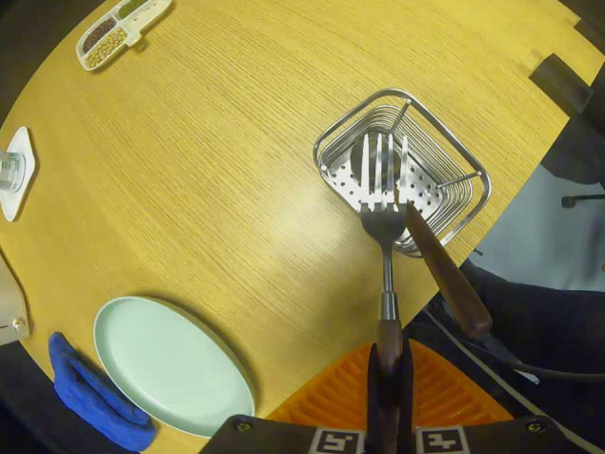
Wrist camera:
Say which is more distant from the camera: the pale green plate seen at (171, 363) or the metal fork seen at (385, 228).
pale green plate
What's the distance to the spot at (463, 42) from the camera position, in inches? Digits only.
10.1
So how far is the pale green plate seen at (171, 363) from the metal fork seen at (385, 228), in inches? Digits only.
11.3
